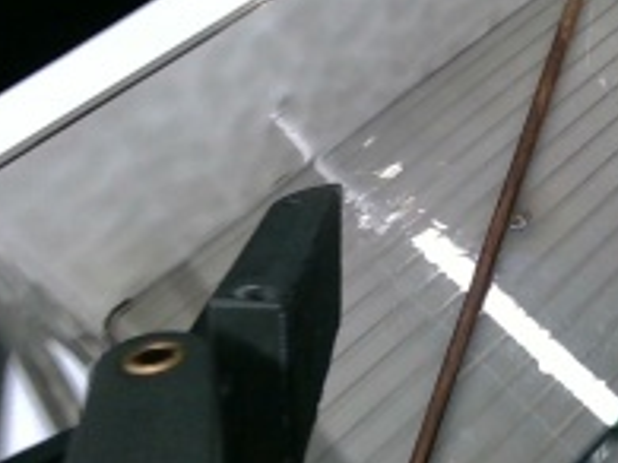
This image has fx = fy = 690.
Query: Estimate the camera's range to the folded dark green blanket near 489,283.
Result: This image doesn't seem to have a folded dark green blanket in it.
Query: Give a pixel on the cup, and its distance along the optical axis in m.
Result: I can't spot any cup.
